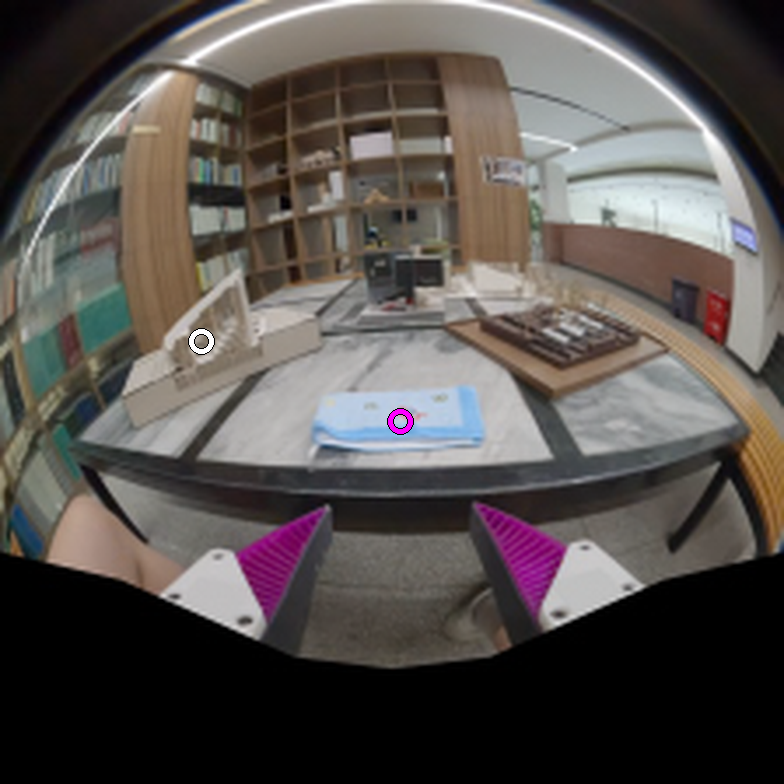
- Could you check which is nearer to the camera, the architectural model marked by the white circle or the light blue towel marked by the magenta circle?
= light blue towel
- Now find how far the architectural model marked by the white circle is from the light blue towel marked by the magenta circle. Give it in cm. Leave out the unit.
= 59.5
